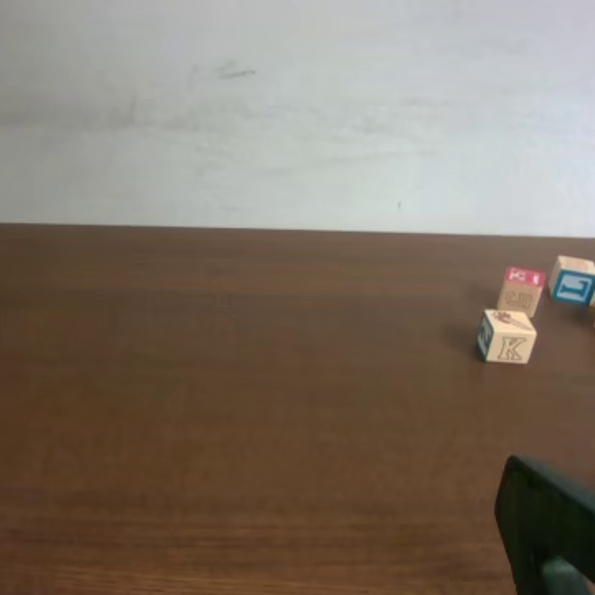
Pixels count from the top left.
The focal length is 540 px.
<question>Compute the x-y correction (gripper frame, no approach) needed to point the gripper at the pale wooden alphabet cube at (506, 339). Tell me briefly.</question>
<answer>Shift 7.9 inches right and 5.1 inches down.</answer>
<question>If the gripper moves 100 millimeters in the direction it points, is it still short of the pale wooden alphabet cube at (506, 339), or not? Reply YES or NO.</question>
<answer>YES</answer>
